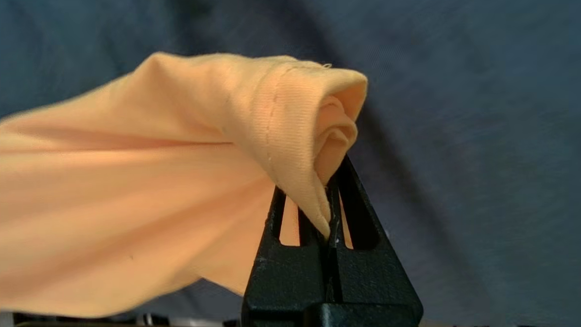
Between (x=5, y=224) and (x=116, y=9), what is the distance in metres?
0.130

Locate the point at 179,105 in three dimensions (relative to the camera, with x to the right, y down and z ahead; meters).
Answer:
(-0.045, -0.024, 0.129)

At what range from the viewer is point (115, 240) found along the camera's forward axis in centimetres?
16.8

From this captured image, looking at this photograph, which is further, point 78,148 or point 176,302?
point 176,302

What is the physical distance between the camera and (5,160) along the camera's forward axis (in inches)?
6.32

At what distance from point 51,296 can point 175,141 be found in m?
0.131

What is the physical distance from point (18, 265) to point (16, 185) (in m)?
0.049

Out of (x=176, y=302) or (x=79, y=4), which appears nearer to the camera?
(x=79, y=4)

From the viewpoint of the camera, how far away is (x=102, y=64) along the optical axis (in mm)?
169

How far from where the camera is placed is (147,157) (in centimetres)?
15.0

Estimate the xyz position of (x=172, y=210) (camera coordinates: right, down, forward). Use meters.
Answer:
(-0.059, 0.024, 0.160)

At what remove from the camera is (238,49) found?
0.577 feet

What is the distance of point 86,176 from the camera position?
15.7 centimetres

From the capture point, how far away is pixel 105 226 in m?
0.164

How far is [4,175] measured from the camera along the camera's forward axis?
160 mm

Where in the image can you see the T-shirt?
(310, 125)

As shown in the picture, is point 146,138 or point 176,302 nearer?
point 146,138

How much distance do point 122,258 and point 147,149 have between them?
0.068m
